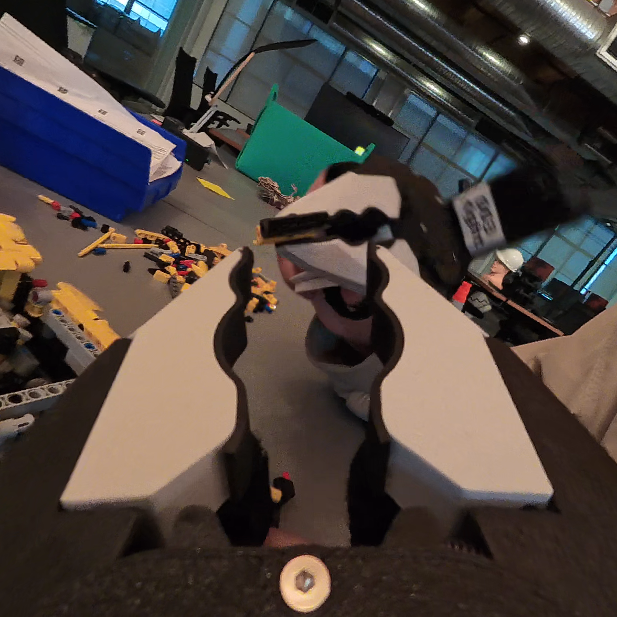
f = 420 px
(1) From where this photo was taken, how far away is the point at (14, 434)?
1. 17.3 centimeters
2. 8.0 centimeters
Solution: 1
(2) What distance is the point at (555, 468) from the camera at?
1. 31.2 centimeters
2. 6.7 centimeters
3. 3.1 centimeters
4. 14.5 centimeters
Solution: 2
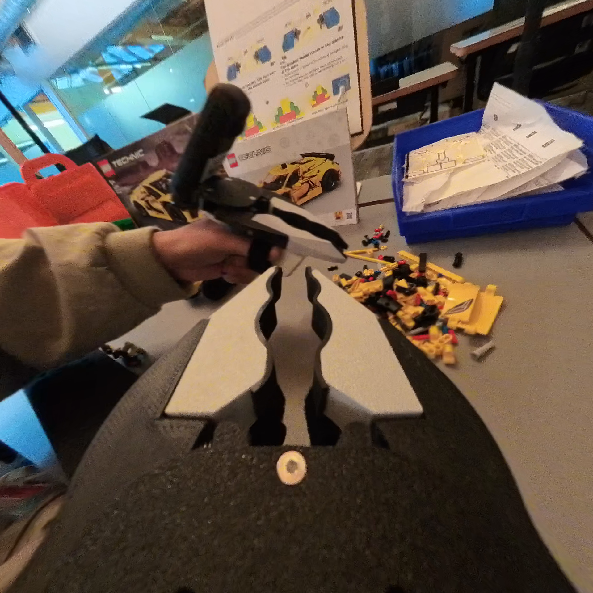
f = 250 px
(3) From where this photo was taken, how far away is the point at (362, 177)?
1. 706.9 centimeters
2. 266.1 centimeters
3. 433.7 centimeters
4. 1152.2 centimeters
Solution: 2
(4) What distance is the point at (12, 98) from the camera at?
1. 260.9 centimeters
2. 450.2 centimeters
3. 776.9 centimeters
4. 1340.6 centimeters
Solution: 2
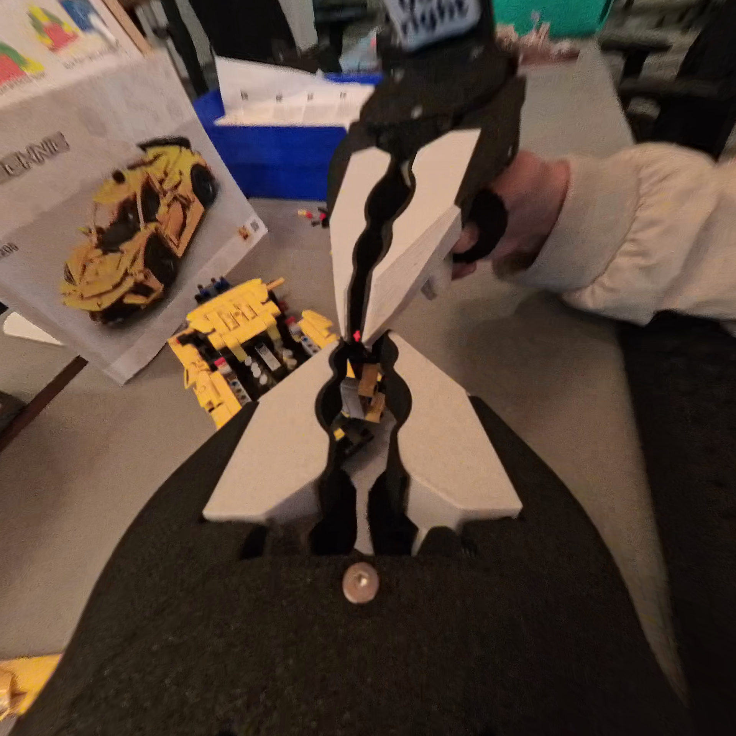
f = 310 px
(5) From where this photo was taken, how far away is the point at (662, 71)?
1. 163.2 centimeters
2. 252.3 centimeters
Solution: 2
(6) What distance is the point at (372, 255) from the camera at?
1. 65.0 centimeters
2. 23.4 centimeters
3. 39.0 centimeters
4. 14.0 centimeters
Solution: 4
